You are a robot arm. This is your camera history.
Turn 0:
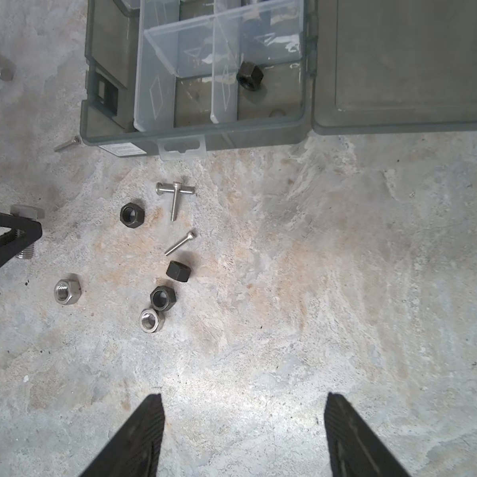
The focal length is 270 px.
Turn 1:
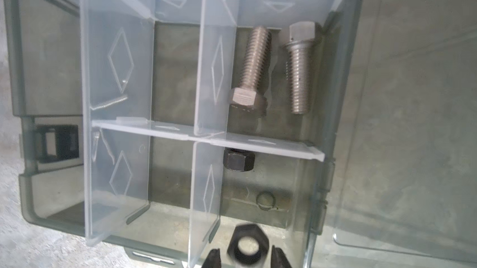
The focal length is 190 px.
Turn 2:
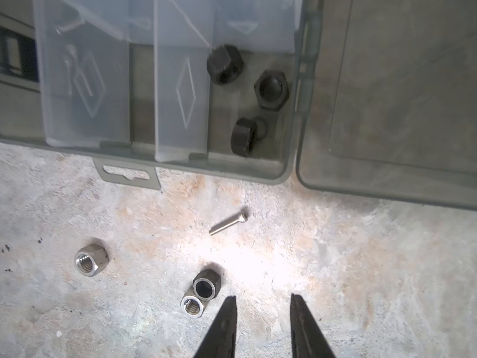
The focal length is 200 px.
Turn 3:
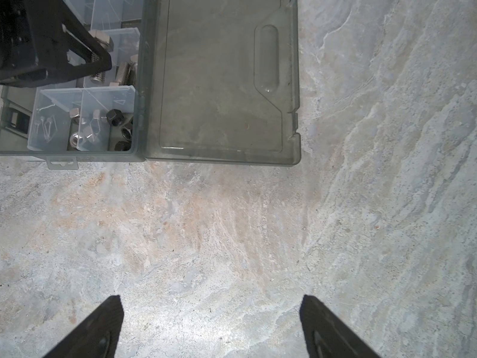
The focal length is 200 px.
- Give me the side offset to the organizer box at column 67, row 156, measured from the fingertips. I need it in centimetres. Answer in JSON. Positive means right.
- {"right_cm": -17.6}
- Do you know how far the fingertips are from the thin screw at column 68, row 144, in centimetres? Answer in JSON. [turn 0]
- {"answer_cm": 33.3}
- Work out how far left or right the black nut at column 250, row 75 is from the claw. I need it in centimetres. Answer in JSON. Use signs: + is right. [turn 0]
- {"right_cm": 0.9}
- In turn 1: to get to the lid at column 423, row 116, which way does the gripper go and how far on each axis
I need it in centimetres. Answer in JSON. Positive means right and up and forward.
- {"right_cm": 12.4, "up_cm": 4.9, "forward_cm": 6.3}
